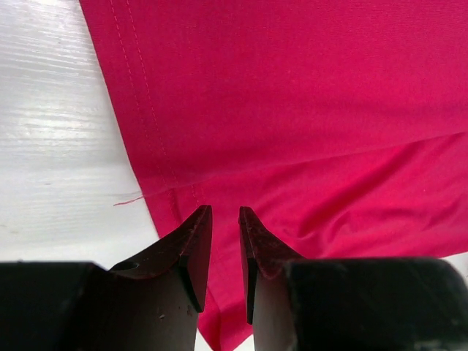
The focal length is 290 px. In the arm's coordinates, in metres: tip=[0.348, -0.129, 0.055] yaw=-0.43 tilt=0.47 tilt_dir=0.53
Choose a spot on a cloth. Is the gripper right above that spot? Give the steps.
Cloth: pixel (314, 113)
Where the gripper would land: (208, 174)
Gap right in the picture ≈ 0.069 m
Gap up in the picture ≈ 0.035 m
Picture right, in the arm's axes = (cos(yaw), sin(yaw)) = (cos(-0.43), sin(-0.43)) = (0.909, -0.417)
Picture up, in the arm's axes = (-sin(yaw), cos(yaw)) = (0.417, 0.909)
Move = gap right × picture right + gap up × picture up = 0.069 × (0.909, -0.417) + 0.035 × (0.417, 0.909) = (0.077, 0.003) m
Target = tip + move = (0.348, -0.129) + (0.077, 0.003) = (0.425, -0.126) m
Length of the move = √(0.077² + 0.003²) = 0.077 m
Lined up (within 0.02 m)? 0.077 ≥ 0.02, so no
